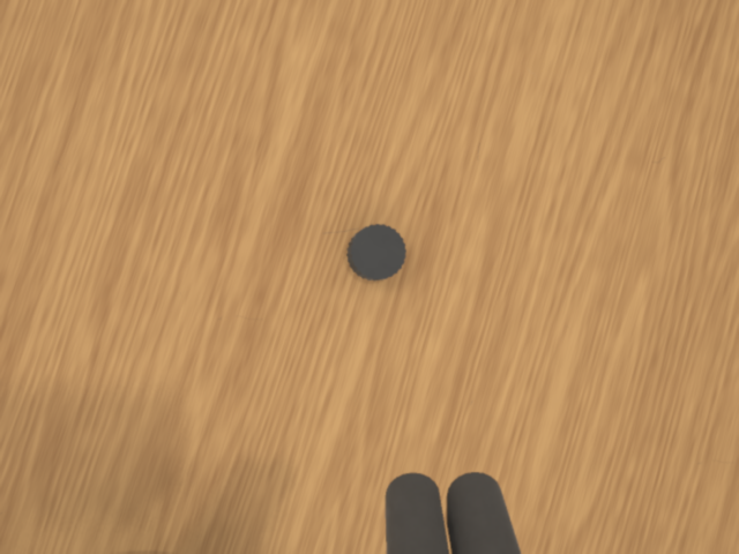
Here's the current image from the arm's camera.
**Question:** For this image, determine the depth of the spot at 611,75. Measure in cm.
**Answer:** 31.0 cm

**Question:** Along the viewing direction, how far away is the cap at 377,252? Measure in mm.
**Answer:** 276 mm

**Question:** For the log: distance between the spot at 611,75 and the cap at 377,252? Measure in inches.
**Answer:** 5.4 in

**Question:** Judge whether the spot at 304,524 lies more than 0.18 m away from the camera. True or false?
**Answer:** true

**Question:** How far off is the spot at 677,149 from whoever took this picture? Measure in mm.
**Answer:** 314 mm

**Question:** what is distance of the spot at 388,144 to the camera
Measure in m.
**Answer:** 0.292 m

